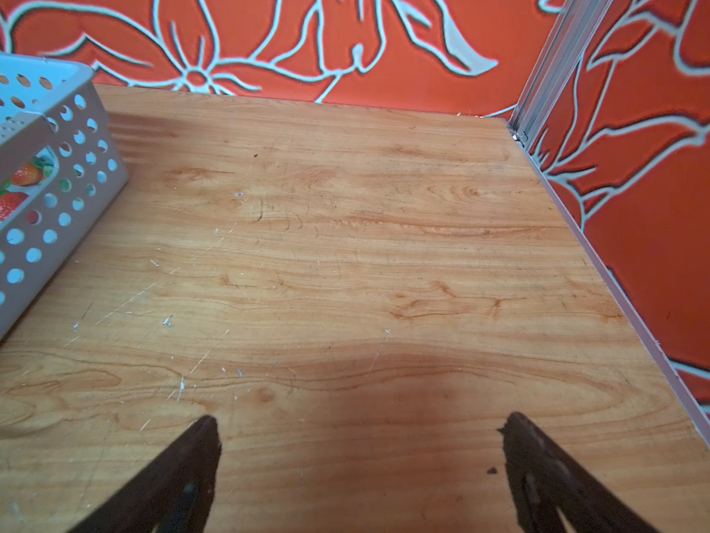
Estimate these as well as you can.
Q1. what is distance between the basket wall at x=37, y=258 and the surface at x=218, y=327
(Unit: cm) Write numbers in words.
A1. eleven centimetres

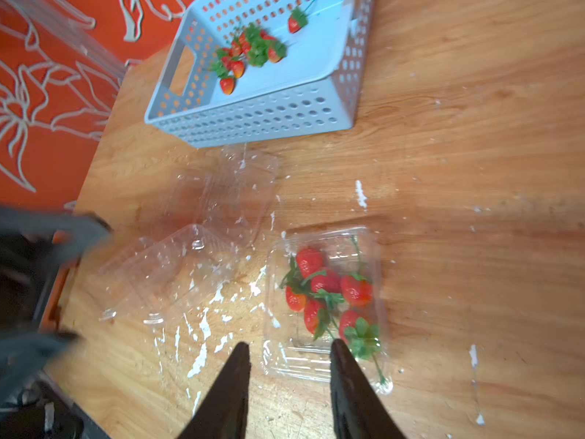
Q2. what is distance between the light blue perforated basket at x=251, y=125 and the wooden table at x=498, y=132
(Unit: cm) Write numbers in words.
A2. twenty-three centimetres

